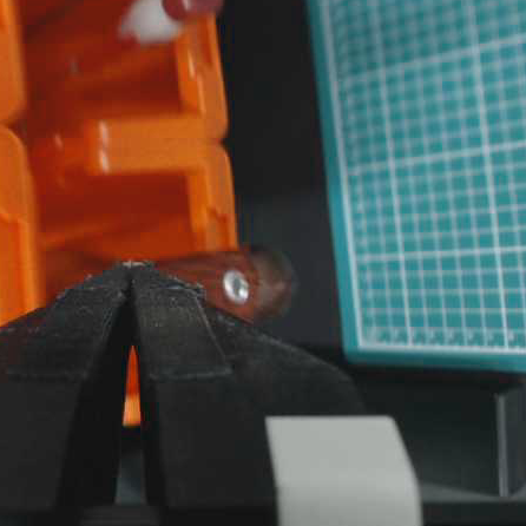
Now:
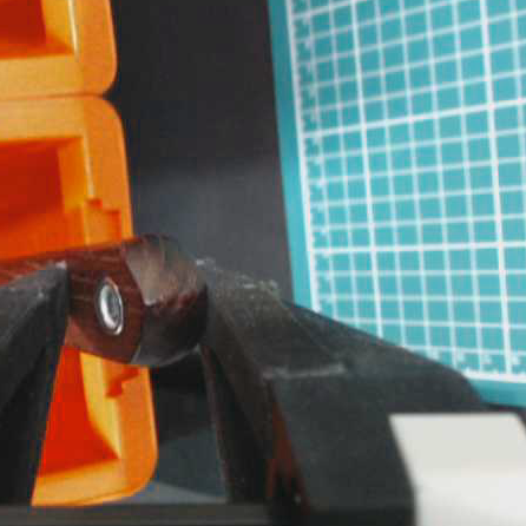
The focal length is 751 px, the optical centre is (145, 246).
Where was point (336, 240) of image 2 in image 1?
[372, 248]
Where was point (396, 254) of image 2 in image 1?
[419, 258]
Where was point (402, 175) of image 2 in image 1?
[422, 199]
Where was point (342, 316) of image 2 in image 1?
[378, 310]
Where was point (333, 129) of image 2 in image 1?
[368, 165]
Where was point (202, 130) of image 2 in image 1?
[265, 168]
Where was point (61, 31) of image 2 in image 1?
[192, 100]
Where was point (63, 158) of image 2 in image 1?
[191, 183]
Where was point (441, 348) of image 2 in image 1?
[455, 329]
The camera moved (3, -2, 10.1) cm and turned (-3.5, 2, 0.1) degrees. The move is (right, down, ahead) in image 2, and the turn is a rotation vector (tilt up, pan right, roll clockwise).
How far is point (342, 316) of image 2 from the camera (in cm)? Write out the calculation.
Same point in image 1: (378, 310)
Lens distortion: small
With the camera's turn undone = (378, 310) rotated by (3.5, -2, -0.1) degrees = (349, 263)
Disparity in y = 263 - 316 = -53 px
Pixels from centre = 263 - 246 = 17 px
Depth = (focal length × move down - pixels from centre × move ahead) / disparity = (751 × (-2) - 17 × 10.1) / (-53) = (-1502 - 171.7) / (-53) = -1673.7 / (-53) = 31.6 cm
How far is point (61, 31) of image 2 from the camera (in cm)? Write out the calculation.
Same point in image 1: (192, 100)
Lens distortion: small
With the camera's turn undone = (192, 100) rotated by (3.5, -2, -0.1) degrees = (166, 52)
Disparity in x = 166 - 61 = 105 px
Pixels from centre = 166 - 145 = 21 px
Depth = (focal length × move right - pixels from centre × move ahead) / disparity = (751 × 3 - 21 × 10.1) / 105 = (2253 - 212.1) / 105 = 2040.9 / 105 = 19.4 cm
